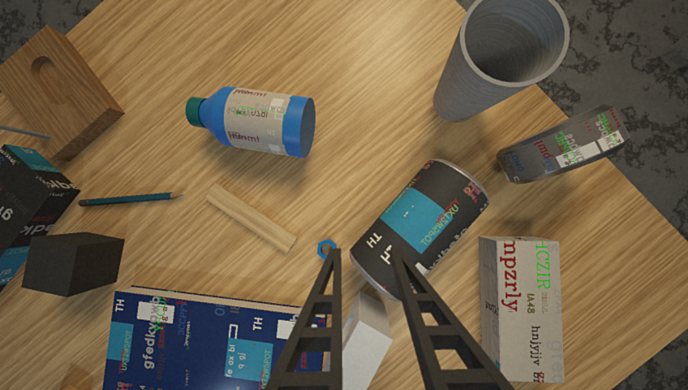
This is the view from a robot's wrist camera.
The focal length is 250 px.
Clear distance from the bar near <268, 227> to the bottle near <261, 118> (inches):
2
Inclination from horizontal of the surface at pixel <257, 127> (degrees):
26
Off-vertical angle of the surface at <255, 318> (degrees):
90
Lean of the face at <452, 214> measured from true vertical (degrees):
78
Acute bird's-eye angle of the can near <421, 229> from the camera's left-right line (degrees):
48
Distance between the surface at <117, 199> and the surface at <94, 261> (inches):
3
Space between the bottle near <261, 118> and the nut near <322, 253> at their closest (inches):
3
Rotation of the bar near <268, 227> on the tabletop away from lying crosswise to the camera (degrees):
33
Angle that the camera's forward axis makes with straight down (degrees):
5
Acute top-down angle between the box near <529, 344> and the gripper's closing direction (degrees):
90
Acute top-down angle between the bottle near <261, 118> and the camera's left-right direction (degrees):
10
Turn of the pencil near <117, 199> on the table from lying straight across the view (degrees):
4
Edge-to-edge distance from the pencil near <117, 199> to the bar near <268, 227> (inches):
1
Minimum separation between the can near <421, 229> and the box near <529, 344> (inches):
1
